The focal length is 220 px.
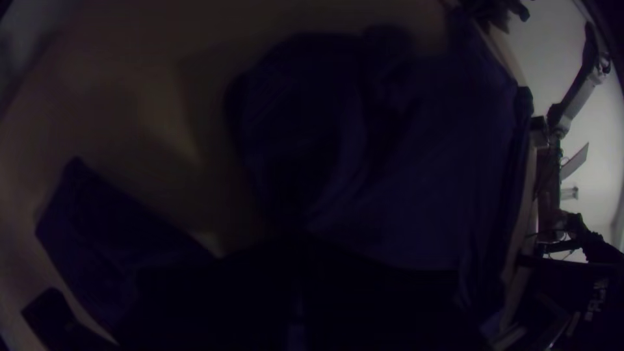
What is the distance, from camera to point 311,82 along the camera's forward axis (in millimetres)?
110

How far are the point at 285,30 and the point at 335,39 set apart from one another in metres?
0.036

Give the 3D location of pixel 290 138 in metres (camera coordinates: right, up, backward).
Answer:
(-0.003, 0.020, -0.104)

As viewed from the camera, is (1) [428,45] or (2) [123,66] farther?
(1) [428,45]

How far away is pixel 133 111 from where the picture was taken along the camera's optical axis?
0.334 feet

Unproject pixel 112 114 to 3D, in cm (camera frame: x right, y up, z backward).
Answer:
(-11.1, 3.9, -9.7)

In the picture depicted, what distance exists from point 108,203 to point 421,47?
0.255m

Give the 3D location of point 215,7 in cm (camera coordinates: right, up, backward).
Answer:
(-5.7, 12.2, -11.7)

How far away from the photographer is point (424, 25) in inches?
7.24

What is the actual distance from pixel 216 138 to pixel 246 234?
5.6cm

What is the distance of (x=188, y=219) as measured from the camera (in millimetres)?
112

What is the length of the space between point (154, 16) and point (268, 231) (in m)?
0.168

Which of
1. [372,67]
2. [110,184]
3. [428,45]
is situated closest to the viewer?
[110,184]

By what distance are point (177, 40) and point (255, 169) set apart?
10.4 cm

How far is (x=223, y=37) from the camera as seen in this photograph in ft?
0.390

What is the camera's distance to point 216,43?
0.386ft

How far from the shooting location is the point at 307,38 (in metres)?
0.126

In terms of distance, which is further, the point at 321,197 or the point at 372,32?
the point at 372,32

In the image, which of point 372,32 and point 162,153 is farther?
point 372,32

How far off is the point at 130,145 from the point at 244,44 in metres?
0.094

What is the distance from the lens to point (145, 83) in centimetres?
10.4

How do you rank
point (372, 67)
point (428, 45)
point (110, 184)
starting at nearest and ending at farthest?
point (110, 184) < point (372, 67) < point (428, 45)

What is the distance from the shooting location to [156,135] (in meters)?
0.107
